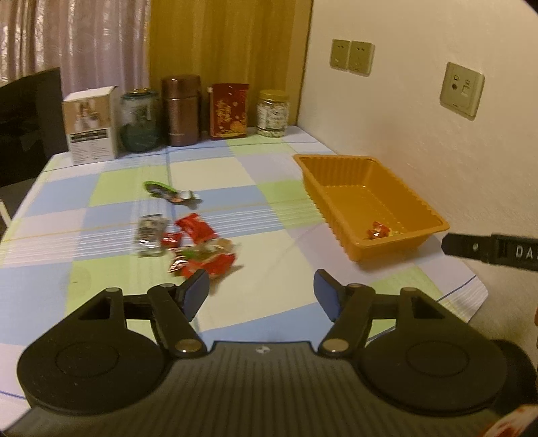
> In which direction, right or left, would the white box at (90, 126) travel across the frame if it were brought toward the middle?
right
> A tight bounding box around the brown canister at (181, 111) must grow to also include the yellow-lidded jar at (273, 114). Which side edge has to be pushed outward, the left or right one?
right
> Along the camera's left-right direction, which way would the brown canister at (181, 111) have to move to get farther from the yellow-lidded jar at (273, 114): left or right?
left
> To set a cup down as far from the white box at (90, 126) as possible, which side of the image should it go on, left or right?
right
